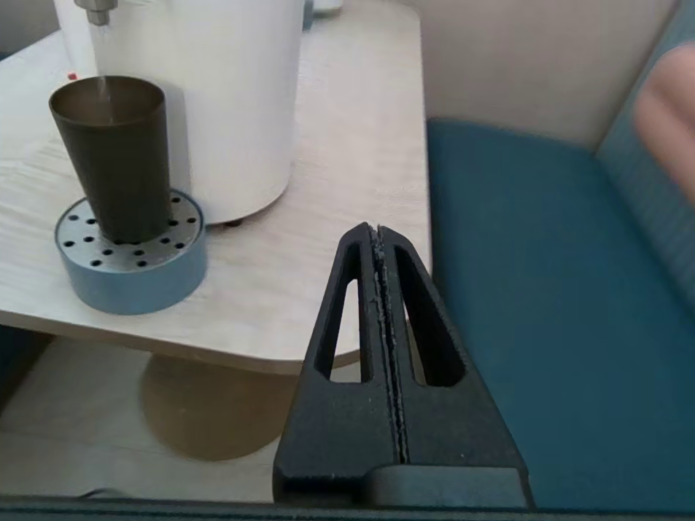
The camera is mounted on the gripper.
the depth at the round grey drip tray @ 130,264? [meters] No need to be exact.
Somewhere near 0.36 m.

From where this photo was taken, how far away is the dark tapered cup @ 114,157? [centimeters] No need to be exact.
Estimated at 32 cm.

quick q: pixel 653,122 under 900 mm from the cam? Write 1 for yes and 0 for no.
0

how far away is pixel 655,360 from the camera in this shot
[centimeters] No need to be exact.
The camera is 84 cm from pixel 655,360.

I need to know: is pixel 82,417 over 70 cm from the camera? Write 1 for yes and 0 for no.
1

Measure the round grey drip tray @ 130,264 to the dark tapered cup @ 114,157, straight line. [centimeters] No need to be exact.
Roughly 9 cm.

